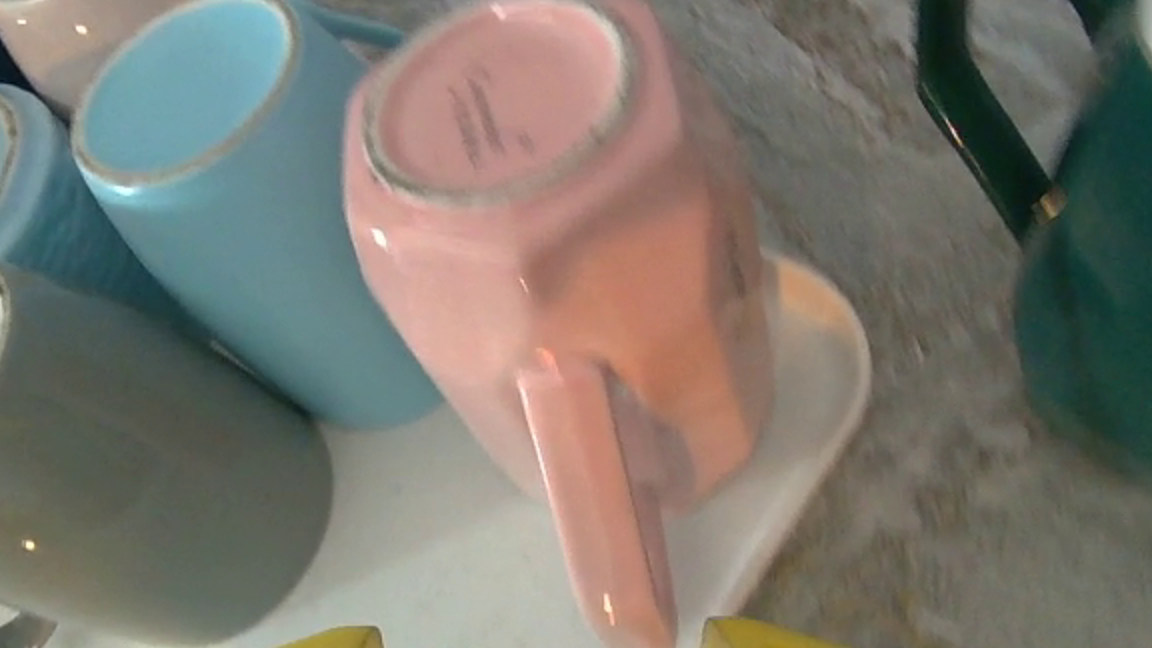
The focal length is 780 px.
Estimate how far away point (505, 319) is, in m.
0.125
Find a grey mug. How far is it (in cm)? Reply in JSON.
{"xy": [75, 487], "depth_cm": 16.2}
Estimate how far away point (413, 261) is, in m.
0.125
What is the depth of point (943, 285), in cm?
21.3
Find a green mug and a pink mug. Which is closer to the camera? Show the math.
Green mug: at (1093, 285), depth ≈ 14.2 cm
Pink mug: at (553, 245), depth ≈ 11.7 cm
Comparison: 11.7 < 14.2
Closer to the camera: pink mug
